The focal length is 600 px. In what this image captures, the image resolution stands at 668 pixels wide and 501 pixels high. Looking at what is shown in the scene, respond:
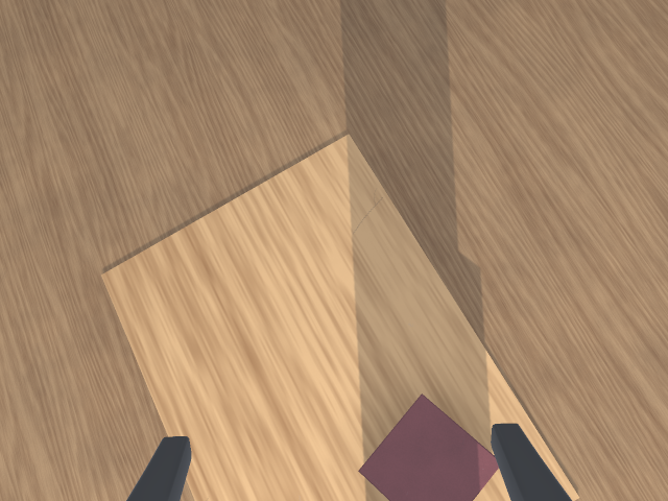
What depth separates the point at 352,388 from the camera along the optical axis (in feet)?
1.323

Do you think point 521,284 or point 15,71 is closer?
point 521,284

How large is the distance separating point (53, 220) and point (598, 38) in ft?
1.467

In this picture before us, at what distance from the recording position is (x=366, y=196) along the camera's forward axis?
441mm

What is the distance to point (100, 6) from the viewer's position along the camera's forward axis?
535mm

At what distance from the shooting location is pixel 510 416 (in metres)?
0.383

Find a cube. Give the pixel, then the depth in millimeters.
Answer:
(429, 458), 331 millimeters

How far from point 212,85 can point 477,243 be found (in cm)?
25.1

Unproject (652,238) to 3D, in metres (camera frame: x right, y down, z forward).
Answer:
(0.215, -0.008, 0.404)

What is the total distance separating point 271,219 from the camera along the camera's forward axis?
0.448 metres

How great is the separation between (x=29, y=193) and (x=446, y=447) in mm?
383

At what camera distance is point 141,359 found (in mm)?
432

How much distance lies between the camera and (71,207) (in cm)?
48.1

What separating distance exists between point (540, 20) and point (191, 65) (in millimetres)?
283

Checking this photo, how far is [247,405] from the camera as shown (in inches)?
16.17

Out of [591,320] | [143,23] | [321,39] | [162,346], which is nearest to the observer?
[591,320]

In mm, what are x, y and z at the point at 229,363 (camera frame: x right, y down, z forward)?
(-74, 80, 421)

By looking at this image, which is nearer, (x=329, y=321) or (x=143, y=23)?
(x=329, y=321)
